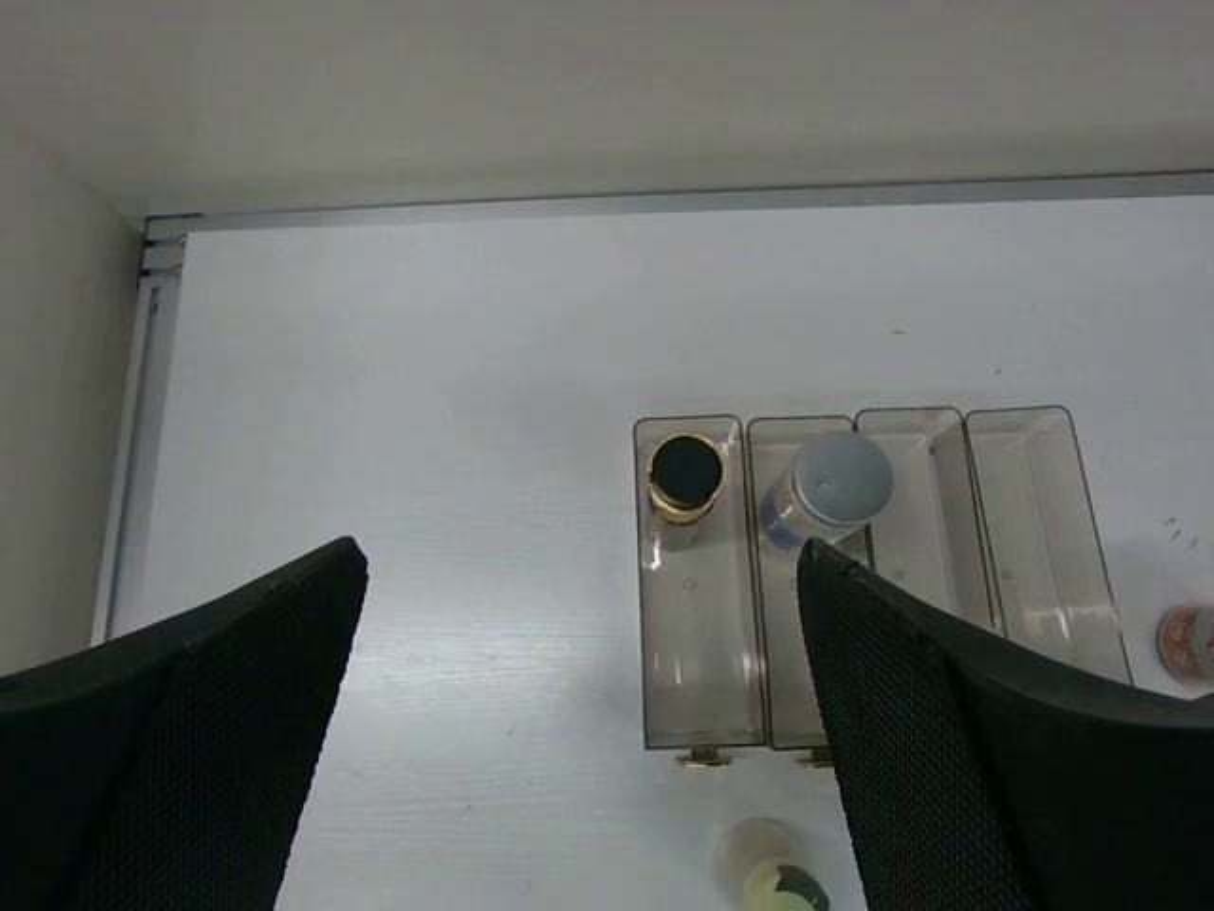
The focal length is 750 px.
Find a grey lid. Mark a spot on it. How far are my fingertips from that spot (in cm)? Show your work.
Where the fingertips would meet: at (576, 546), depth ~ 14.9 cm
Grey lid: at (841, 473), depth ~ 43.3 cm
Ahead = object depth - fingertip depth = 43.3 - 14.9 = 28.4 cm
Right of the fingertips ~ 14.2 cm
Down from the fingertips ~ -1.0 cm
Total distance = sqrt(ahead**2 + right**2 + down**2) = sqrt(28.4**2 + 14.2**2 + (-1.0)**2) = 31.8 cm
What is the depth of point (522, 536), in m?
0.582
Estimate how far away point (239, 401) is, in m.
0.617
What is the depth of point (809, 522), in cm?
44.9
